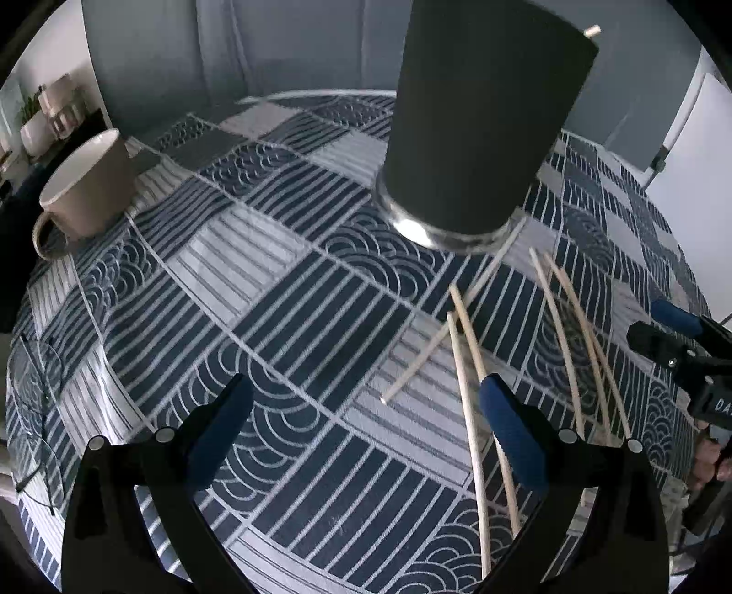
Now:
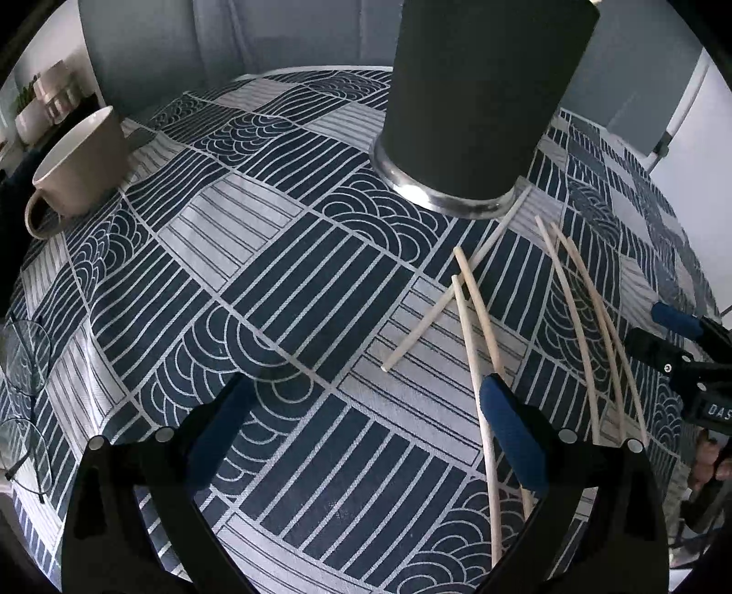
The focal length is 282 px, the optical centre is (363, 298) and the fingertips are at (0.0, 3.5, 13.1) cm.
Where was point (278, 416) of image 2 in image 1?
[287, 442]
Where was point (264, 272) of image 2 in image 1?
[272, 308]
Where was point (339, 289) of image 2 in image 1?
[342, 326]
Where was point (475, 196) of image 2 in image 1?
[471, 231]
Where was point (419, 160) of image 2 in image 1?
[418, 194]
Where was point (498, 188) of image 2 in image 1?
[494, 221]
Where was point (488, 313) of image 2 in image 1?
[480, 347]
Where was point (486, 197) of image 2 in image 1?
[482, 231]
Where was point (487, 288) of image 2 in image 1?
[481, 322]
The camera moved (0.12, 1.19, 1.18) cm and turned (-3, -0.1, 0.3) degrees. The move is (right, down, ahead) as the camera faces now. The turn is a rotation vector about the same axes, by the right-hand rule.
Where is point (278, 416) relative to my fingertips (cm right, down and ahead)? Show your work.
In image 1: (287, 442)
Lens distortion: too large to triangulate
Depth by eye ≈ 11.2 cm
Right of the camera ≈ -3.7 cm
Down from the camera ≈ 5.2 cm
From the fingertips = (right, down, depth) - fingertips = (-3.7, 5.2, 11.2) - (0.0, 3.5, 13.1) = (-3.7, 1.7, -1.9) cm
Between the fingers? maybe
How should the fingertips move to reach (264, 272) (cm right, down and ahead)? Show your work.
In image 1: (272, 308)
Lens distortion: too large to triangulate
Depth by eye ≈ 14.2 cm
Right of the camera ≈ -5.2 cm
Down from the camera ≈ -1.4 cm
From the fingertips = (right, down, depth) - fingertips = (-5.2, -1.4, 14.2) - (0.0, 3.5, 13.1) = (-5.2, -4.9, 1.1) cm
Between the fingers? no
